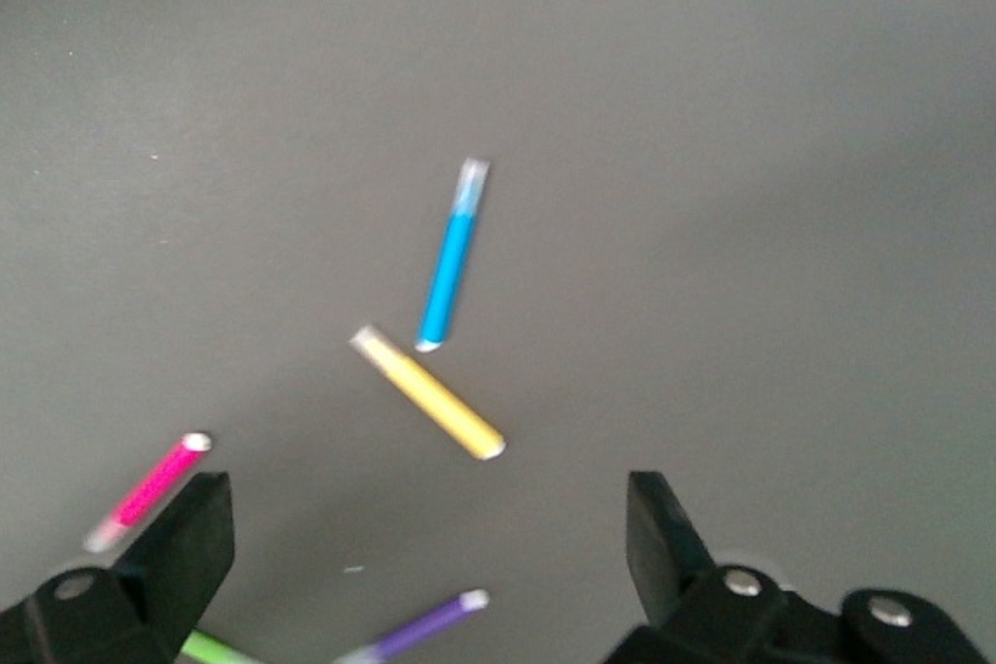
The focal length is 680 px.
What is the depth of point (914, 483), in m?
0.493
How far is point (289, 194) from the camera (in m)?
0.451
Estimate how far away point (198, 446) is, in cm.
49.6
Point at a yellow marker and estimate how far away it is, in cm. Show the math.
Position in the image: (428, 392)
Edge pixels: (358, 333), (496, 453)
Span in pixels = sqrt((496 - 358)^2 + (453 - 333)^2) = 183 px
True span: about 13.1 cm
Depth = focal length * true span / span in pixels = 680 * 13.1 / 183 = 48.7 cm
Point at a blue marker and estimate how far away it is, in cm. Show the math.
Position in the image: (449, 259)
Edge pixels: (428, 351), (477, 160)
Span in pixels = sqrt((477 - 428)^2 + (351 - 160)^2) = 197 px
True span: about 13.6 cm
Depth = focal length * true span / span in pixels = 680 * 13.6 / 197 = 46.9 cm
